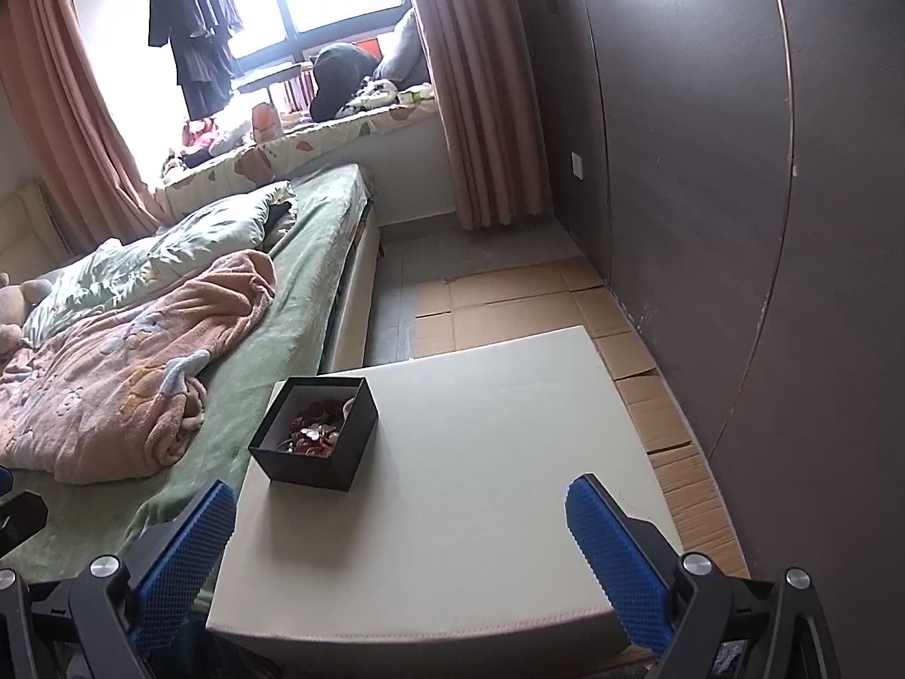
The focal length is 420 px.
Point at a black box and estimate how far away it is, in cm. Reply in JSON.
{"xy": [333, 471], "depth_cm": 40.8}
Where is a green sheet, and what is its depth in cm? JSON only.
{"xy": [92, 520], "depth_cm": 46.1}
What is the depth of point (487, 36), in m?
1.30
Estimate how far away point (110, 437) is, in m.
0.49
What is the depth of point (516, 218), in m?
1.82
